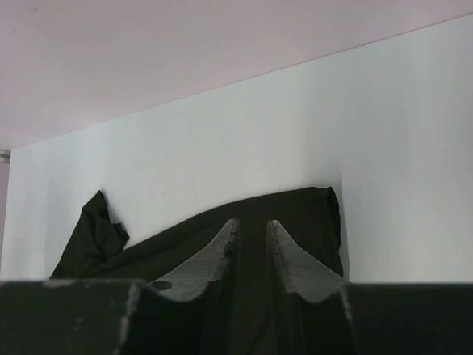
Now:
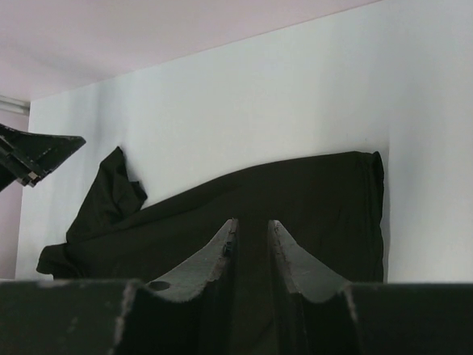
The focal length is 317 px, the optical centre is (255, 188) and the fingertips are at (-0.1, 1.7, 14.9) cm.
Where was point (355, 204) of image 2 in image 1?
[316, 234]
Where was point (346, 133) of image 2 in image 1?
[303, 171]
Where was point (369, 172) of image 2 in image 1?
[324, 205]
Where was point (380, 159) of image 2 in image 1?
[334, 193]
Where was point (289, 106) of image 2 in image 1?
[252, 149]
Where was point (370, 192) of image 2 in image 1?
[328, 223]
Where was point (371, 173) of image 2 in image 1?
[326, 206]
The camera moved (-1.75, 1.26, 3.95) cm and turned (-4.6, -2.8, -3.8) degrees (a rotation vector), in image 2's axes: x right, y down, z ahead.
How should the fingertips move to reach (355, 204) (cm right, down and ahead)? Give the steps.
Match in image 1: (316, 234)
Lens distortion: small
Corrected for the turn = (316, 234) rotated by (4.6, 2.8, 3.8) degrees = (329, 213)
Parallax in x = 329 - 355 = -26 px
Pixels from centre = 329 - 255 = 74 px
Depth = (focal length * move right - pixels from centre * move ahead) / parallax = (317 * (-1.75) - 74 * 3.95) / (-26) = (-554.75 - 292.3) / (-26) = -847.05 / (-26) = 32.6 cm
Right of the camera = (x - centre x) * depth / focal length = (355 - 255) * 32.6 / 317 = 10.3 cm
Down from the camera = (y - centre y) * depth / focal length = (204 - 188) * 32.6 / 317 = 1.6 cm
From the fingertips = (right, down, depth) - fingertips = (10.3, 1.6, 32.6) - (-0.1, 1.7, 14.9) = (10.4, -0.1, 17.7) cm
If I closed now, would that point be between the fingertips? no
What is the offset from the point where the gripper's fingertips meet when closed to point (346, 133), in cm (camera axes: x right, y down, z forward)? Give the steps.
Match in image 1: (303, 171)
Lens distortion: small
Corrected for the turn = (303, 171) rotated by (4.6, 2.8, 3.8) degrees = (321, 149)
Parallax in x = 321 - 346 = -25 px
Pixels from centre = 321 - 255 = 66 px
Depth = (focal length * move right - pixels from centre * move ahead) / parallax = (317 * (-1.75) - 66 * 3.95) / (-25) = (-554.75 - 260.7) / (-25) = -815.45 / (-25) = 32.6 cm
Right of the camera = (x - centre x) * depth / focal length = (346 - 255) * 32.6 / 317 = 9.4 cm
Down from the camera = (y - centre y) * depth / focal length = (133 - 188) * 32.6 / 317 = -5.7 cm
From the fingertips = (right, down, depth) - fingertips = (9.4, -5.7, 32.6) - (-0.1, 1.7, 14.9) = (9.5, -7.4, 17.7) cm
If I closed now, would that point be between the fingertips? no
